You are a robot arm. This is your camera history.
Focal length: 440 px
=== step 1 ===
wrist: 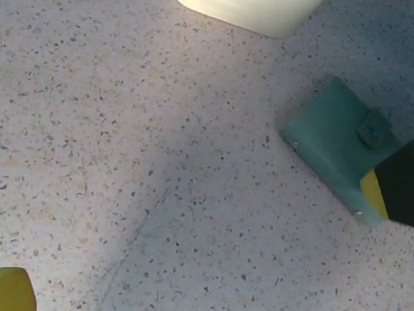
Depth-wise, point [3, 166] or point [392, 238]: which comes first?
point [3, 166]

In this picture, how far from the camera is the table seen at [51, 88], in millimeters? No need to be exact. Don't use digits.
three hundred eight millimetres

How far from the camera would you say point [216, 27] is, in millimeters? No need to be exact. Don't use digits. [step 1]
three hundred fifty-seven millimetres

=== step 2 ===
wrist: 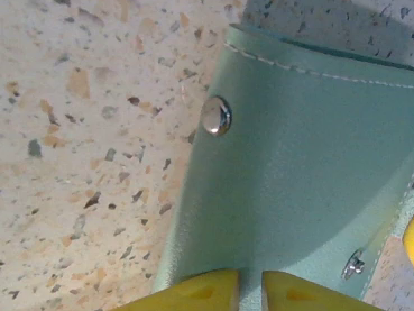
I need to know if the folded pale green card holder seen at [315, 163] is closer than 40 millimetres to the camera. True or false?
false

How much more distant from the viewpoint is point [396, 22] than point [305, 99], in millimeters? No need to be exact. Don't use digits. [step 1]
fifty-four millimetres

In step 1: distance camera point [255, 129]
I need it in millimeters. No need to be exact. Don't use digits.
three hundred forty millimetres

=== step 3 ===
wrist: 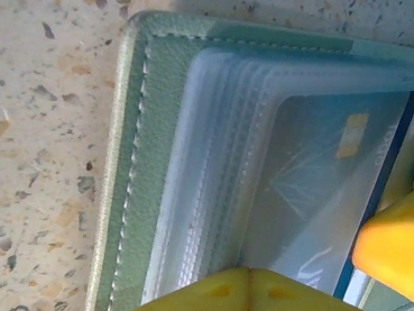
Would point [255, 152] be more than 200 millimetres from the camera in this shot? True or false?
false

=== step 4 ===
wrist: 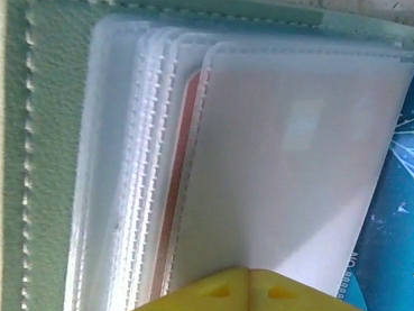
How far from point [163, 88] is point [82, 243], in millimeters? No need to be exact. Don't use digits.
thirty-two millimetres

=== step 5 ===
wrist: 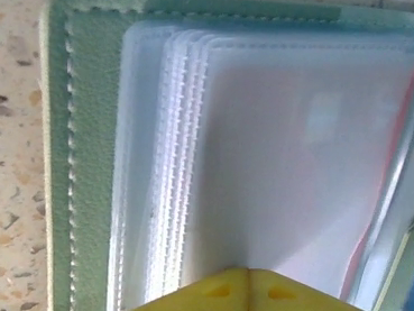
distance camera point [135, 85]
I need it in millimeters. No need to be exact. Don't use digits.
sixty-eight millimetres

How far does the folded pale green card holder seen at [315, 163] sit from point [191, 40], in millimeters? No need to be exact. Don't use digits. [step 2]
thirty-four millimetres

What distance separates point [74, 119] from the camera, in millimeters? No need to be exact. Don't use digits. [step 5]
sixty-eight millimetres

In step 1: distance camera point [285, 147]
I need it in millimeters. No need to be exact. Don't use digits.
three hundred forty-three millimetres

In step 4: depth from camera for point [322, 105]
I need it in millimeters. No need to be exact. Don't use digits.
eighty-three millimetres

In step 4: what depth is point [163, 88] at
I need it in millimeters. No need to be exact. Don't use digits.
sixty-eight millimetres

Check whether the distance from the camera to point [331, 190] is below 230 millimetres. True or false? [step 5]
true

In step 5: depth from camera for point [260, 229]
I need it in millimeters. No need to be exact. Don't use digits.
ninety-one millimetres

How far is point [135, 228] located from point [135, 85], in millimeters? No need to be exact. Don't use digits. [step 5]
twenty-seven millimetres

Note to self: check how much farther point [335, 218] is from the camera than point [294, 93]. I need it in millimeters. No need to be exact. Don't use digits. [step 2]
thirty-two millimetres

